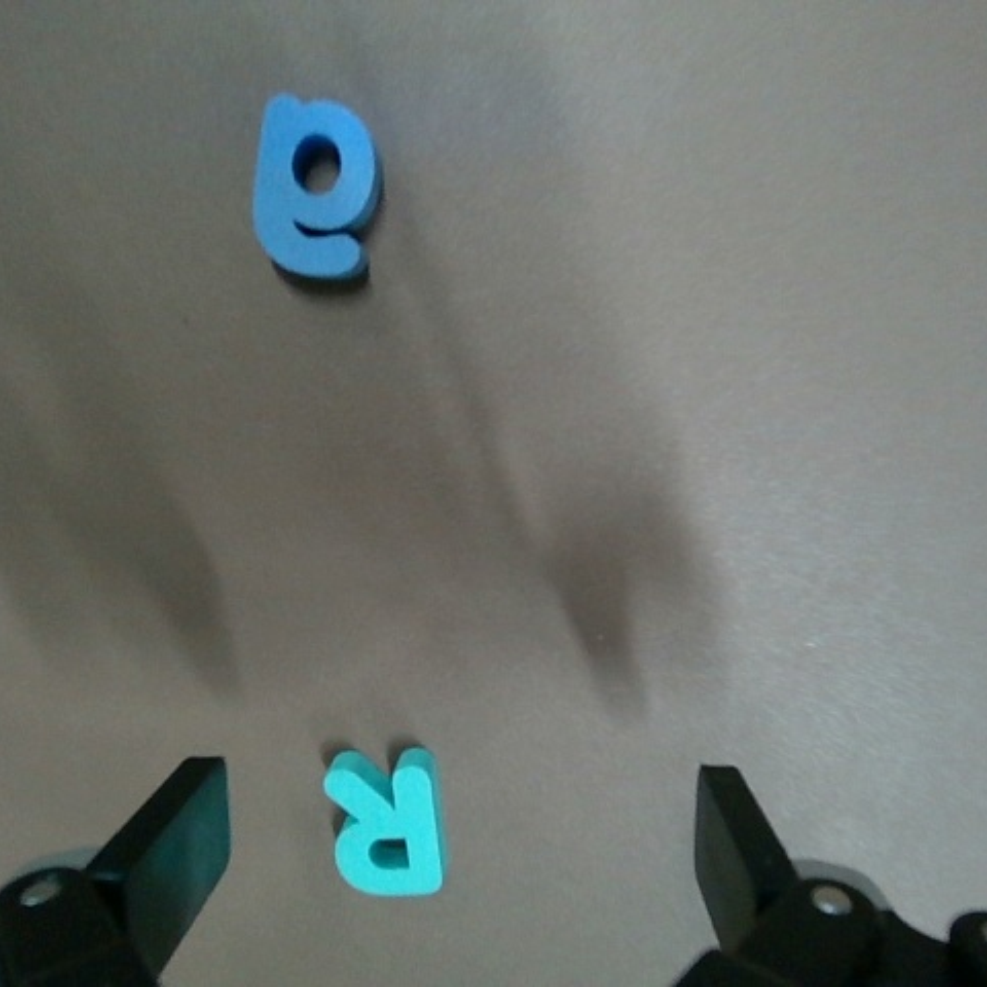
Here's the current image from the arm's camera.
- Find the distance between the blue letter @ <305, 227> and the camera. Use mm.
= 159
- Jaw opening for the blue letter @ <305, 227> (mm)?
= 24
